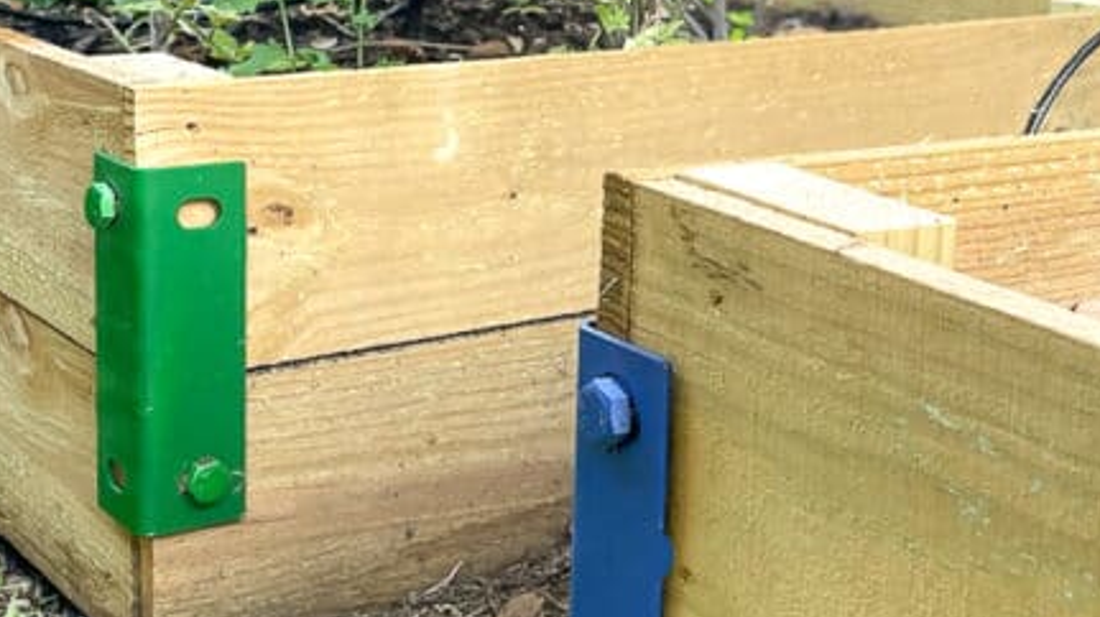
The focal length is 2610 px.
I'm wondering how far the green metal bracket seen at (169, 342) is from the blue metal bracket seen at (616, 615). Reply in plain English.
A straight line from the blue metal bracket seen at (616, 615) to the green metal bracket seen at (169, 342) would be 11.5 in long.
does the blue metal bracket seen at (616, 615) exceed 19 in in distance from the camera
yes
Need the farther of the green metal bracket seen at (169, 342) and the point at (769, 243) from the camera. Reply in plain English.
Between the green metal bracket seen at (169, 342) and the point at (769, 243), the one lying at greater depth is the green metal bracket seen at (169, 342).
